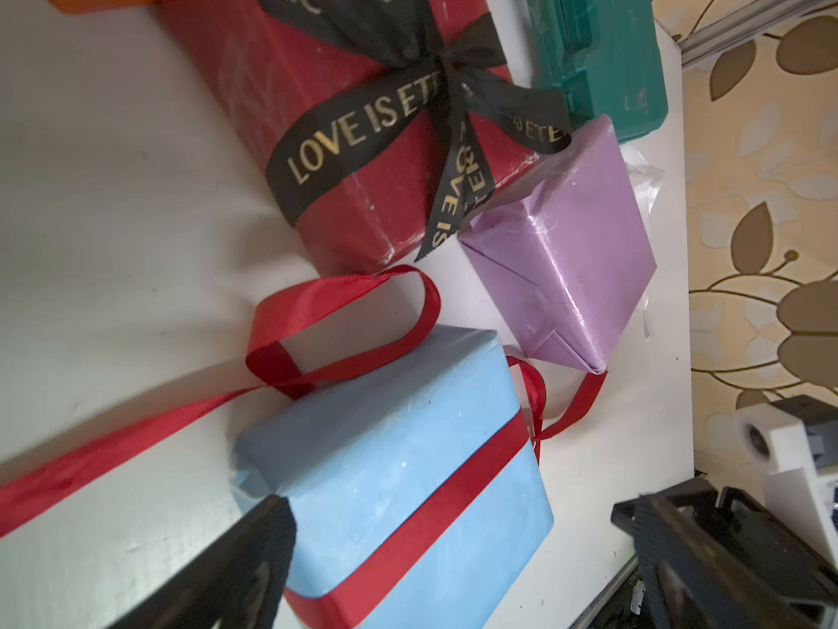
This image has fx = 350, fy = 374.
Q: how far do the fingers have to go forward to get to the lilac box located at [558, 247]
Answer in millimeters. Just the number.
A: 159
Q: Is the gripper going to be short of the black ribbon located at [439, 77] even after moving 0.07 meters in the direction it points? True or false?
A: True.
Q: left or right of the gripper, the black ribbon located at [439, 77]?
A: left
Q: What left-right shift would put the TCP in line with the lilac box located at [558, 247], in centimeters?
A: right by 6.1
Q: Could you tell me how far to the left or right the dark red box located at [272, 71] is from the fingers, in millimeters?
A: left by 71
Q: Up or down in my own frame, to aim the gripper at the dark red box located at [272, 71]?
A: up
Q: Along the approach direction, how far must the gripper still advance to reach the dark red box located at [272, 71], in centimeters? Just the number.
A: 9.2
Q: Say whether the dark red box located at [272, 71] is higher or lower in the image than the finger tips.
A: Higher.
